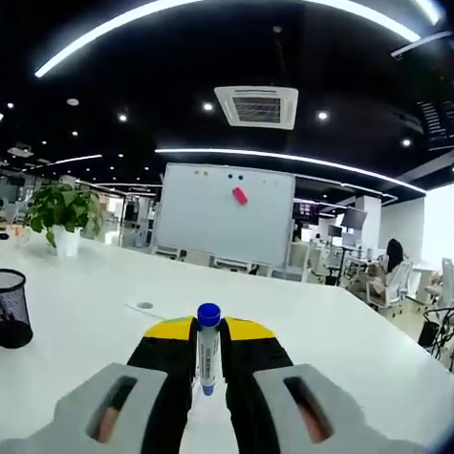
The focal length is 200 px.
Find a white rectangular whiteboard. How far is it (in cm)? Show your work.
Location: (228, 213)
Endpoints: (158, 203), (293, 228)
Size in pixels = √((293 - 158)² + (228 - 203)²) = 137 px
Actual size ≈ 93.4 cm
Distance from the camera = focal length × actual size / size in pixels = 200 × 93.4 / 137 = 136.4 cm
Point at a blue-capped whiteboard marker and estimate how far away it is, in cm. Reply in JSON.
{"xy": [207, 356], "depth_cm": 12.2}
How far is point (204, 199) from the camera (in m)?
1.340
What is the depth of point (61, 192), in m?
0.596
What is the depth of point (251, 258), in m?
1.243
